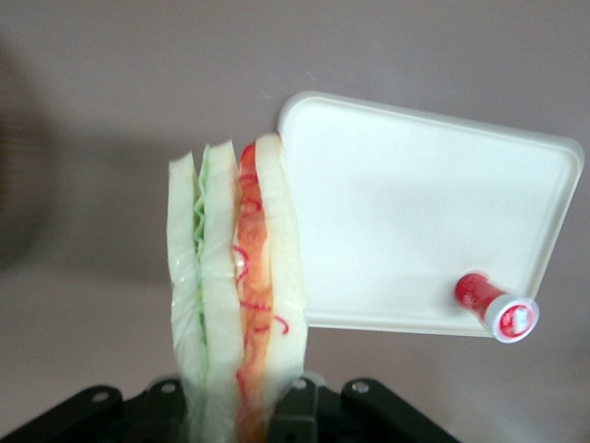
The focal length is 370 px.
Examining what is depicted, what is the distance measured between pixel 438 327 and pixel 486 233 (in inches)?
5.51

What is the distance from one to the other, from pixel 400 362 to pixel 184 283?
45.7 cm

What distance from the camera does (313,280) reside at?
45.4cm

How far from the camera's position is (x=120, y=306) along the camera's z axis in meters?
0.428

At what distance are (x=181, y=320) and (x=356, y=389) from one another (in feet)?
0.196

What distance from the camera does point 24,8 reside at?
33.8cm

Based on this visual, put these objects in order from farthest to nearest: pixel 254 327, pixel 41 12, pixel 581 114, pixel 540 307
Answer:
pixel 540 307, pixel 581 114, pixel 41 12, pixel 254 327

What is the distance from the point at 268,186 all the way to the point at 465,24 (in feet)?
1.262

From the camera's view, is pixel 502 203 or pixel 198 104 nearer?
pixel 198 104

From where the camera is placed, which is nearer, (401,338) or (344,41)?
(344,41)

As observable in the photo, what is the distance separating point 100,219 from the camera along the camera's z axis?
1.306ft

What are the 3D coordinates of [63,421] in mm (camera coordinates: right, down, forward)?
(-62, 53, 99)

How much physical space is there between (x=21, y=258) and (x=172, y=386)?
37.3 cm

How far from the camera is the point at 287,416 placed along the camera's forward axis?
0.311 ft

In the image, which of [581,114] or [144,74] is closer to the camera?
[144,74]

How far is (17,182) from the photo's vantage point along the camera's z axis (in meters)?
0.373

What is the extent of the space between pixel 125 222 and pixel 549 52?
514mm

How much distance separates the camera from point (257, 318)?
120 mm

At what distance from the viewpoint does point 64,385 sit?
0.442m

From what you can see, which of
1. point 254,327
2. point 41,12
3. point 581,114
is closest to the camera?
point 254,327

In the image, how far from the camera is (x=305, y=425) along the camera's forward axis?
0.089m

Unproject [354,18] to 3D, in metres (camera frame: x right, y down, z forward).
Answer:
(0.061, -0.210, 0.387)

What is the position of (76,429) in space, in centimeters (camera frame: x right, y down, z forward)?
(-5.8, 5.5, 9.9)
